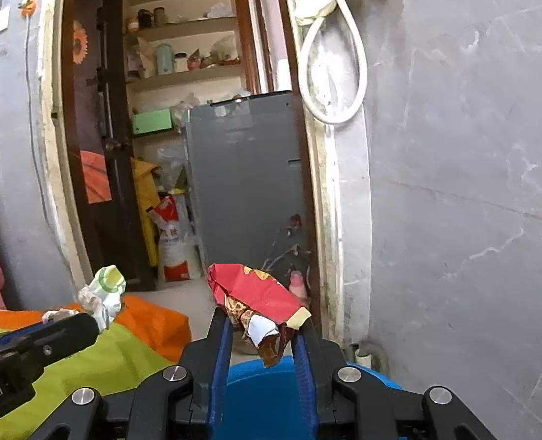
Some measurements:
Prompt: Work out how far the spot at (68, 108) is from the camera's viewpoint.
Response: 0.68 m

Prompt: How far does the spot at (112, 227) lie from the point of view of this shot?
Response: 1.42 m

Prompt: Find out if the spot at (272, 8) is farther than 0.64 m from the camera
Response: yes

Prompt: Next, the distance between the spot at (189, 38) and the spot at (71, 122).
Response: 1.46 m

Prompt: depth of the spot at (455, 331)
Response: 0.50 m

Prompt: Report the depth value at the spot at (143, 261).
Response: 1.51 m

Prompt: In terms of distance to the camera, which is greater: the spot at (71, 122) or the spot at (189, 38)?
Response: the spot at (189, 38)

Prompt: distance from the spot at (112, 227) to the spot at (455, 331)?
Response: 1.52 m

